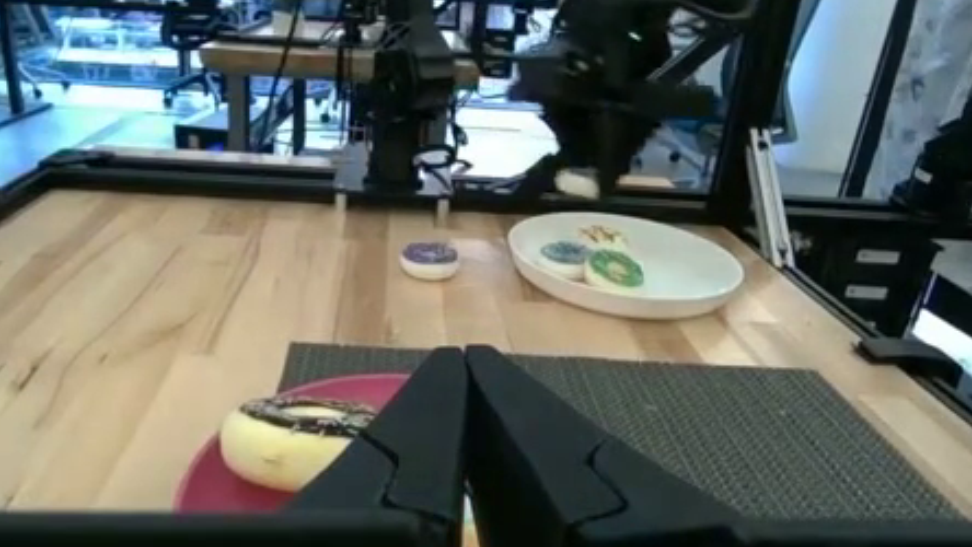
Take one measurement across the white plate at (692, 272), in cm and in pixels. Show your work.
True size ≈ 18.6 cm
Edges: (511, 247), (738, 285)
Size in the image = sqrt((738 - 511)^2 + (285 - 247)^2) = 230 px
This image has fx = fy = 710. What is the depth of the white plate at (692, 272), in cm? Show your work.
Depth = focal length * true size / size in the image = 710 * 18.6 / 230 = 57.4 cm
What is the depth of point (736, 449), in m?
0.395
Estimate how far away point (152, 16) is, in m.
3.846
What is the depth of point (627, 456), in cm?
7.0
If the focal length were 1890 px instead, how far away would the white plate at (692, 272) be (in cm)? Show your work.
Depth = focal length * true size / size in the image = 1890 * 18.6 / 230 = 152.8 cm
